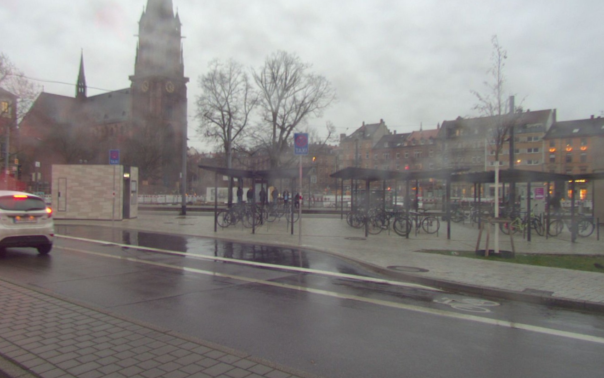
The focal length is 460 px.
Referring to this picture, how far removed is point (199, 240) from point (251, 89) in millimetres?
58731

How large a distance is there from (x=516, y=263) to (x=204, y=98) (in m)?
59.3

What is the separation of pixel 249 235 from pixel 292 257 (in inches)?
205

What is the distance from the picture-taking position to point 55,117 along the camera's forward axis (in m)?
70.4

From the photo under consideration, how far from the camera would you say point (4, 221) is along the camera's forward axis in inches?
347

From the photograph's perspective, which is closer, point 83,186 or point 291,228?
point 291,228

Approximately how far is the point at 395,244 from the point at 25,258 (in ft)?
36.7

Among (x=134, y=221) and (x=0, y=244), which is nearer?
(x=0, y=244)

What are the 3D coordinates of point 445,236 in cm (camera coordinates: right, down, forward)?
(558, 179, 1909)

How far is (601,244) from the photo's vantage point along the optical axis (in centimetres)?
1710

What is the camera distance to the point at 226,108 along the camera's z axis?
6260cm

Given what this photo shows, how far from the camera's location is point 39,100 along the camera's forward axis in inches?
2491

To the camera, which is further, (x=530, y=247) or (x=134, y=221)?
(x=134, y=221)

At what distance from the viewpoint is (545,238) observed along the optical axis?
738 inches

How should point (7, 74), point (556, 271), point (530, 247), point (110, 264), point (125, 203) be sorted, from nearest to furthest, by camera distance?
point (556, 271), point (530, 247), point (110, 264), point (125, 203), point (7, 74)

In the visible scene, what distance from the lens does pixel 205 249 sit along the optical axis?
12464mm

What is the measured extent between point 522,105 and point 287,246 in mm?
7140

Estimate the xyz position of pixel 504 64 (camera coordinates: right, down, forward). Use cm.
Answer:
(549, -335, 1337)

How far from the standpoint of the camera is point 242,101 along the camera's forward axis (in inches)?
2658

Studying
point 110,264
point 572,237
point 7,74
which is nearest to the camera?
point 572,237

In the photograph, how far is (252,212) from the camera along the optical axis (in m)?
20.9

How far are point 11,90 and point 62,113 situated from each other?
38.1 feet

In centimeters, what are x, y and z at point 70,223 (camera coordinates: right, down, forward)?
(-1171, 173, 2202)
